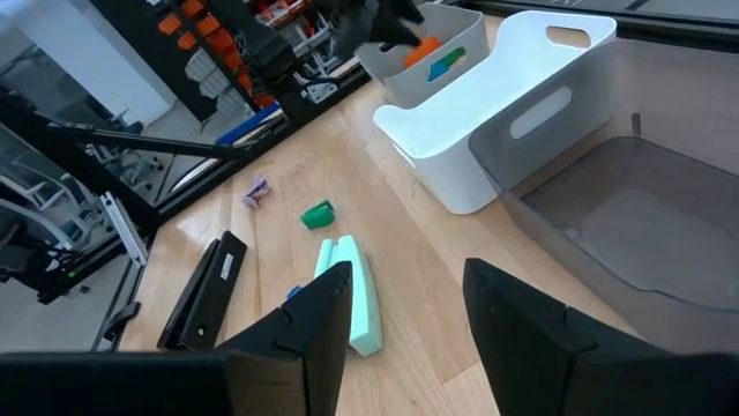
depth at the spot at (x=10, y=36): 365.7 centimetres
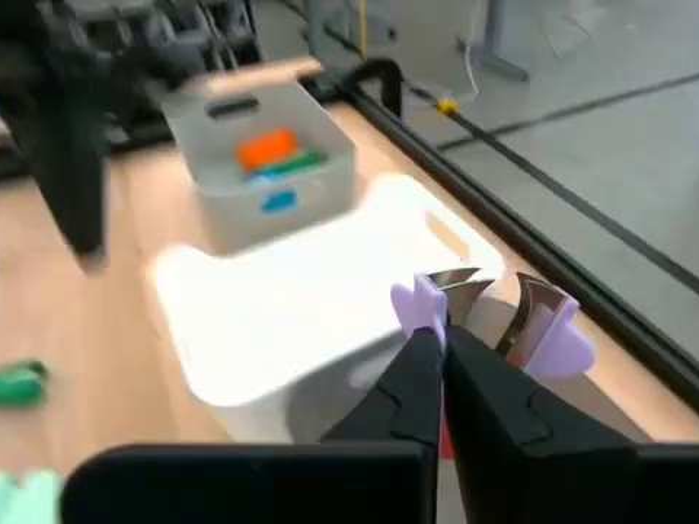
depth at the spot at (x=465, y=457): 8.1 centimetres
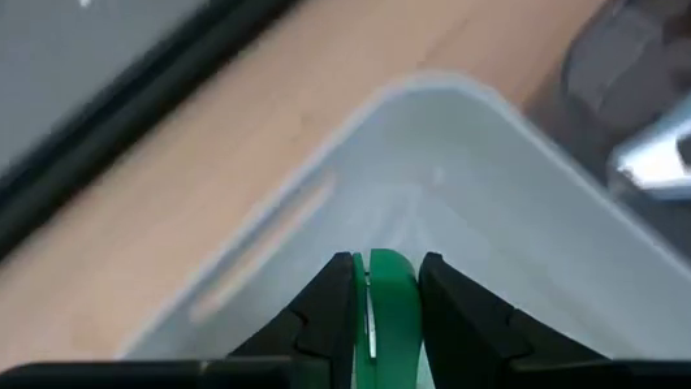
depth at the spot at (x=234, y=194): 18.2 centimetres
